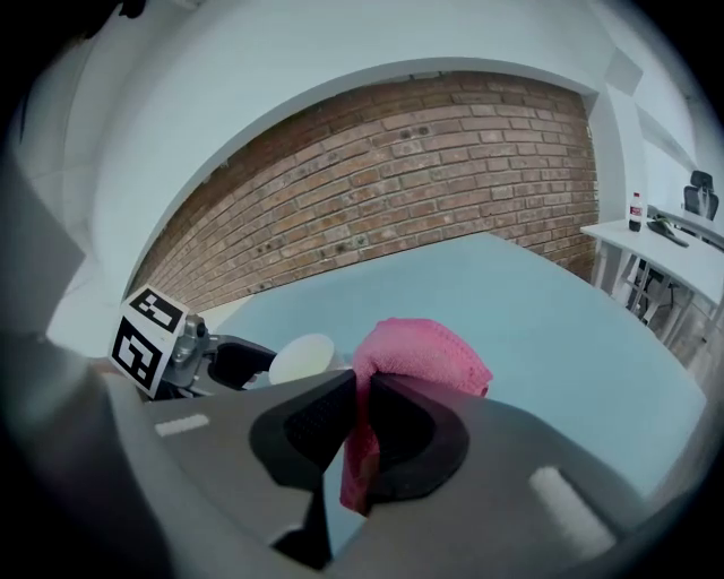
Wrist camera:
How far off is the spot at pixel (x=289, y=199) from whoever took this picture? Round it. Somewhere near 64 centimetres.
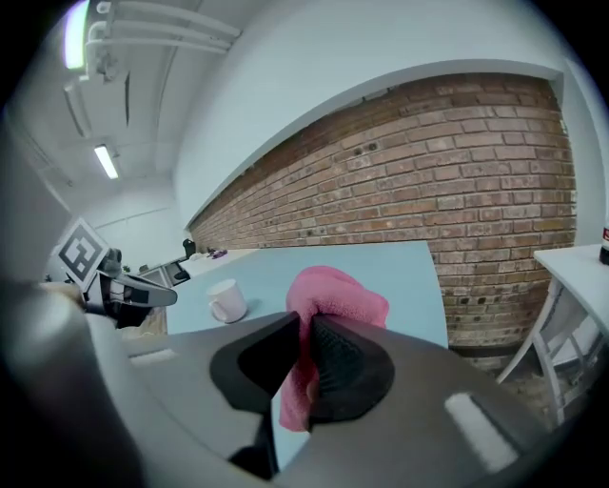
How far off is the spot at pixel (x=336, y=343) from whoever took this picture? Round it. Somewhere near 7 centimetres.
